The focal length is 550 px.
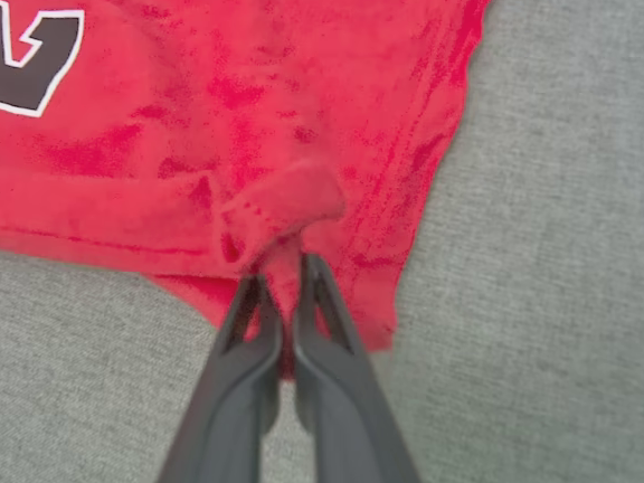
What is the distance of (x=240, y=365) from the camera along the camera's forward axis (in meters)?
0.078

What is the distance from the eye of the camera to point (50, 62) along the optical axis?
199 mm

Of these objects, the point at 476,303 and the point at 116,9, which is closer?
the point at 476,303

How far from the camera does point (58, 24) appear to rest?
7.99 inches

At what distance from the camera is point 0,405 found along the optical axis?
17.1cm

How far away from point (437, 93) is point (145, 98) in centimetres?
9.8

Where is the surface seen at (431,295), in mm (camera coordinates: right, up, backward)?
(32, -16, -165)

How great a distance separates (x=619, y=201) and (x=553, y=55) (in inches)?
2.09

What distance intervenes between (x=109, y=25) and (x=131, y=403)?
0.136m

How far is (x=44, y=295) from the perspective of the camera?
0.579 ft

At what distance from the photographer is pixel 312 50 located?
19.1 cm

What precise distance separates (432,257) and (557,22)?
0.093m

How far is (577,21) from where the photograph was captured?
18.8 centimetres

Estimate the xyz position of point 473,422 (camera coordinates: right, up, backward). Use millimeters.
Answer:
(42, -50, -156)

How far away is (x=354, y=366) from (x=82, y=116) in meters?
0.156

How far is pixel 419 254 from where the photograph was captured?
169mm

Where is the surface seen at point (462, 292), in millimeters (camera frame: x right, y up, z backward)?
(41, -15, -165)

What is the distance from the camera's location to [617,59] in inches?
7.19

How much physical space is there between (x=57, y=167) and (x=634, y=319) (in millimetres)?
188
